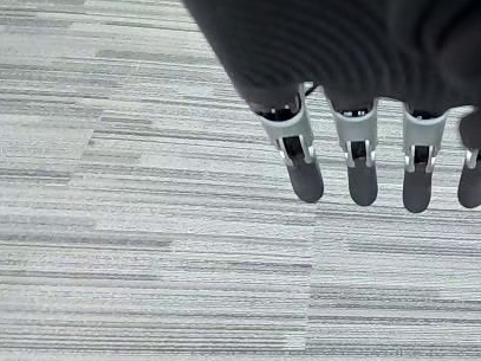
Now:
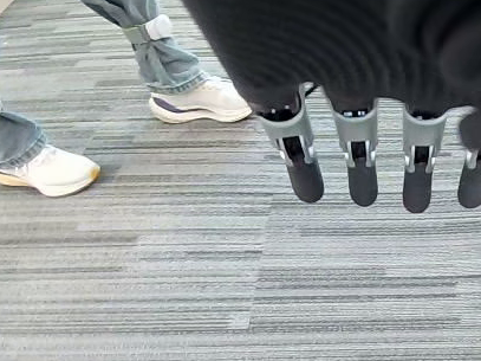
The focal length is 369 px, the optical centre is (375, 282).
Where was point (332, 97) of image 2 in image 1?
on the gripper
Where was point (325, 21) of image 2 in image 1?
on the gripper
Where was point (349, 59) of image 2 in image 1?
on the gripper
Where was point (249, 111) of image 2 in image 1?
hidden
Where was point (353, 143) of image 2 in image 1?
on the gripper
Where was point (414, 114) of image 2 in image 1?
on the gripper
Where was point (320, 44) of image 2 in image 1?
on the gripper
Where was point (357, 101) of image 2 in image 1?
on the gripper
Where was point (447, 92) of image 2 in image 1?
on the gripper
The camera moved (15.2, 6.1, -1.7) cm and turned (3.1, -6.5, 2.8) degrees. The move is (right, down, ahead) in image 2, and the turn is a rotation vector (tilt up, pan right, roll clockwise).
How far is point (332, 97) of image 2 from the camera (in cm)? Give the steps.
In image 1: it moves with the camera, so can't triangulate
Depth by eye ≈ 8.7 cm
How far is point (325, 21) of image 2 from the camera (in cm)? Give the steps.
In image 1: it moves with the camera, so can't triangulate
Depth by eye ≈ 6.6 cm
